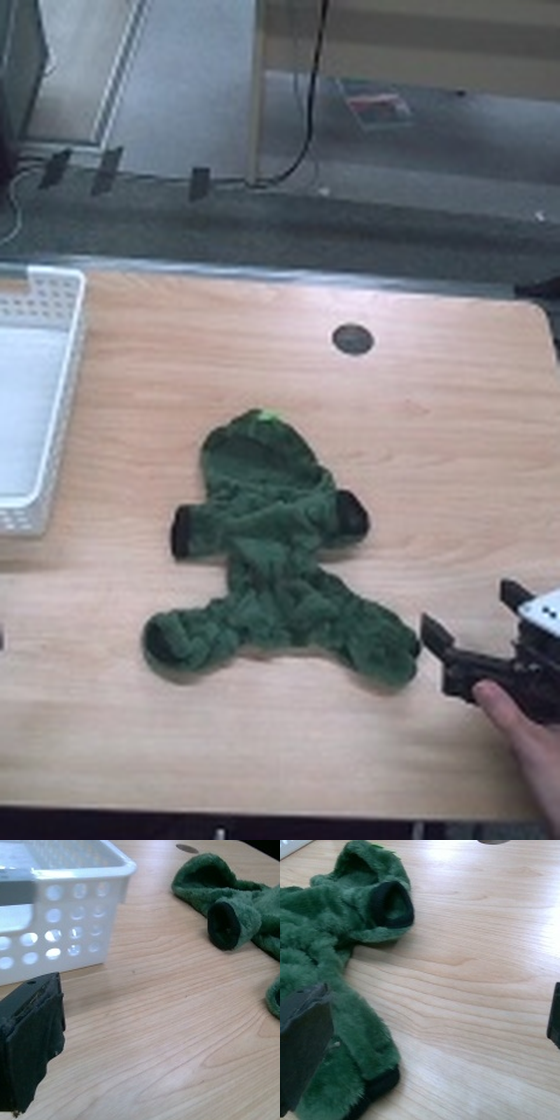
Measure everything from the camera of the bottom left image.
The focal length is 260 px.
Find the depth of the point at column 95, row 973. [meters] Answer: 0.204 meters.
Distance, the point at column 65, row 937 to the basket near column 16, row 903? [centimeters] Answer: It comes to 4.8 centimeters.
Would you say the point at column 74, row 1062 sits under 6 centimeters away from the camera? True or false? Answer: False
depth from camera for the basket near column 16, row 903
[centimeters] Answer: Somewhere near 13.2 centimeters.
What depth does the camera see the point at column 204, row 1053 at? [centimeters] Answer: Around 17.1 centimeters.
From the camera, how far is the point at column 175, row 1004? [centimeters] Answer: It's about 19.8 centimeters away.
